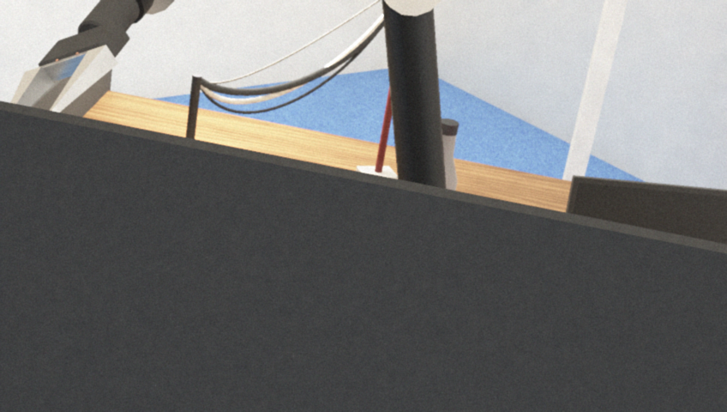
> Camera distance of the spot at pixel [450, 184]?
Options: 2.0 metres | 1.0 metres | 0.3 metres | 0.5 metres
2.0 metres
> For this image, determine the depth of the spot at pixel [427, 12].
Options: 3.3 metres | 0.3 metres | 0.7 metres | 1.6 metres
1.6 metres
> Need depth of the spot at pixel [381, 161] from the camera.
Options: 1.5 metres | 2.4 metres | 0.9 metres | 3.8 metres
2.4 metres
> Work out how far the spot at pixel [381, 277] is from the camera's viewpoint.
Options: 0.7 metres | 1.9 metres | 3.2 metres | 1.2 metres
1.2 metres
